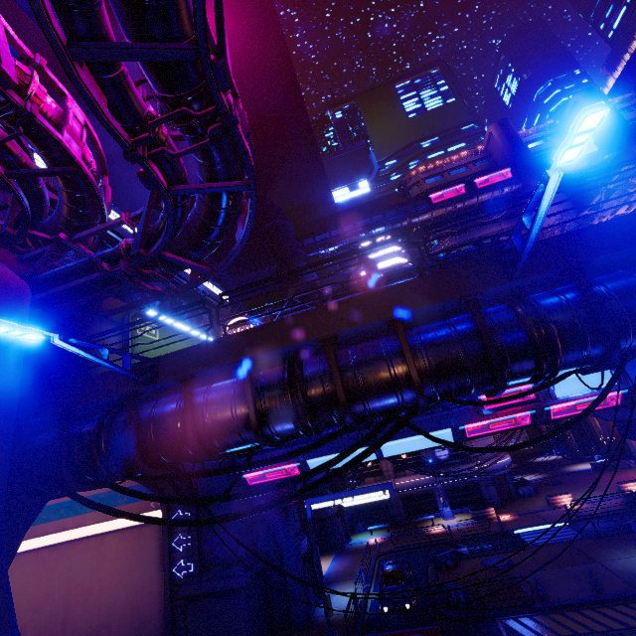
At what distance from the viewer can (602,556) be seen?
19922mm

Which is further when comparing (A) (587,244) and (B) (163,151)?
(B) (163,151)

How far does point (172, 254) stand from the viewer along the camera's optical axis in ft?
33.7

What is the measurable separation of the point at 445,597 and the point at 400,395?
20.3 m

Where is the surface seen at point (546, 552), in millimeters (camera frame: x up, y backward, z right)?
(-16340, -22203, 15924)

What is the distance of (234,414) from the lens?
23.1ft

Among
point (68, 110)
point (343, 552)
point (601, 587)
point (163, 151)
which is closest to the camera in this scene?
point (163, 151)

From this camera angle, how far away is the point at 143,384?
24.1ft

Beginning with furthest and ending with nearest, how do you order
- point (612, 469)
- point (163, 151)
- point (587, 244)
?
point (612, 469) → point (163, 151) → point (587, 244)

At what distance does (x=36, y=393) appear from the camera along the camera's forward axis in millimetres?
8211

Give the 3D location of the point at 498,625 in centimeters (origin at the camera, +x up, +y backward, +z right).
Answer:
(-1567, -1620, 919)

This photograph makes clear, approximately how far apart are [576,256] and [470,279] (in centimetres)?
191

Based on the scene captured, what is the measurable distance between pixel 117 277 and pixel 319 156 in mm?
73165

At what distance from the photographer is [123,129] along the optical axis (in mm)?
6750

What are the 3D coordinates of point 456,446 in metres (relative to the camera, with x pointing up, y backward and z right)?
(-3.03, -7.48, 3.26)

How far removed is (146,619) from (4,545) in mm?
20854

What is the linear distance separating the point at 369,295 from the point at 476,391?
2.99m

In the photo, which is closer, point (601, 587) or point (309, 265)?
point (309, 265)

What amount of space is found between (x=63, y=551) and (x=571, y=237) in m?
33.0

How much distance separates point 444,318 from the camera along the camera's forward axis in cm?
707

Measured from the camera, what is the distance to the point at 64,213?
11750mm

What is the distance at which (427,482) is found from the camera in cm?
3600
